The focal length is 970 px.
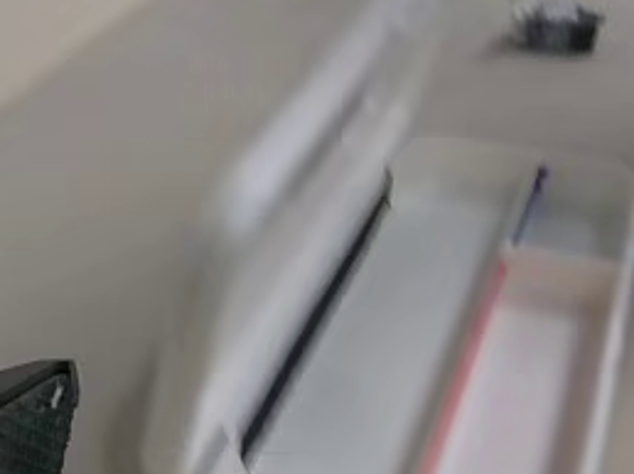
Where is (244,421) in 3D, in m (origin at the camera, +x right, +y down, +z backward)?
(-0.018, 0.046, -0.239)

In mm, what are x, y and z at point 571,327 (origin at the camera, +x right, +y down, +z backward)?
(72, 26, -273)

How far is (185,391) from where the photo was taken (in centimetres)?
18.6

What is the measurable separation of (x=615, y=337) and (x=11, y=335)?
174mm

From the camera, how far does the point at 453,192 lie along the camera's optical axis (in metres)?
0.338

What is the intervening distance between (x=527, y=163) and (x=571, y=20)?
0.412 ft

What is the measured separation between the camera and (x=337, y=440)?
0.800ft

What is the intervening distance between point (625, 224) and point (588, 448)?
0.107 m

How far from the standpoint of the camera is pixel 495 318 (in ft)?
0.919

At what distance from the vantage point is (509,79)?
41.6 cm

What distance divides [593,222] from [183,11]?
0.252 m

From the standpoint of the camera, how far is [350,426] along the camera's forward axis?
0.248 metres

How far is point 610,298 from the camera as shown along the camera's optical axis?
279 millimetres

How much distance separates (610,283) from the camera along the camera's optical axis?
0.283 meters

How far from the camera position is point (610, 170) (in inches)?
12.99

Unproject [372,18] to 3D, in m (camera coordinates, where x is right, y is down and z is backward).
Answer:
(0.013, -0.049, -0.223)
